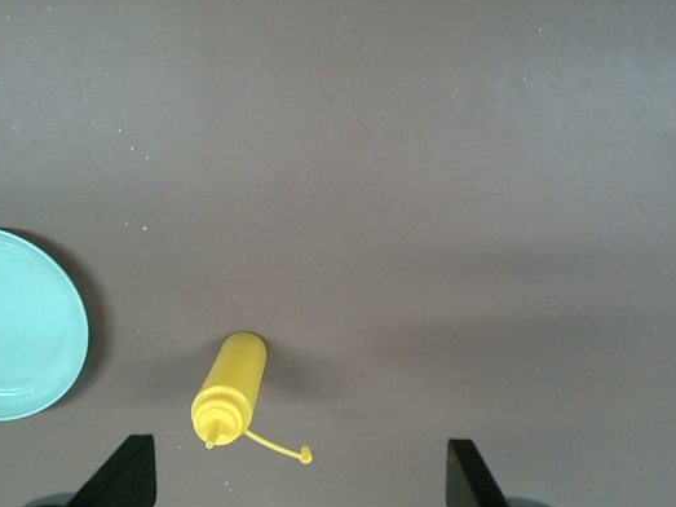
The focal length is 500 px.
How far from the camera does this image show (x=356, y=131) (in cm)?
48.8

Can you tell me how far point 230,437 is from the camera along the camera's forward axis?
38.1 centimetres

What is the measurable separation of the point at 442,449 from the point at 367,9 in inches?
18.34

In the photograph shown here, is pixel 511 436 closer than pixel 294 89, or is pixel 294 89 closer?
pixel 294 89

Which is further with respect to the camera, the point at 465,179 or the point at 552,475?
the point at 552,475

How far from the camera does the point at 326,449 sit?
1.809ft

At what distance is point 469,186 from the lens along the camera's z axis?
0.504 m

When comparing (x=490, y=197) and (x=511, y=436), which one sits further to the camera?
(x=511, y=436)

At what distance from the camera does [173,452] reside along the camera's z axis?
543mm

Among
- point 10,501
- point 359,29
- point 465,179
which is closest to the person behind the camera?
point 359,29

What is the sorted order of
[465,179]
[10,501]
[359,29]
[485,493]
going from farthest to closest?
[10,501]
[465,179]
[359,29]
[485,493]

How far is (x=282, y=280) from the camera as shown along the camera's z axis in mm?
511

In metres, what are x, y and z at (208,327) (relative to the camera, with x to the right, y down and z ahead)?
(-0.134, 0.077, 0.517)

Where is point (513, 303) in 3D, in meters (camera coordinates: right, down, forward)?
(0.187, 0.053, 0.529)

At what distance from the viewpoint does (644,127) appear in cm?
50.2

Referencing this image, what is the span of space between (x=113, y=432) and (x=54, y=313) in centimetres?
14.4

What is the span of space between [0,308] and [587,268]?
0.605 m

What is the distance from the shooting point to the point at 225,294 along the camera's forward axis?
511 millimetres

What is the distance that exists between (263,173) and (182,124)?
8.8 cm

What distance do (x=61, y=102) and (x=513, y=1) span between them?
0.435 m

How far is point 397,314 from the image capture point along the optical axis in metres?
0.524

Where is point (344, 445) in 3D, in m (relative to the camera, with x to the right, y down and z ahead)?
(0.007, 0.214, 0.551)

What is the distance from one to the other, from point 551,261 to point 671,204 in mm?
139
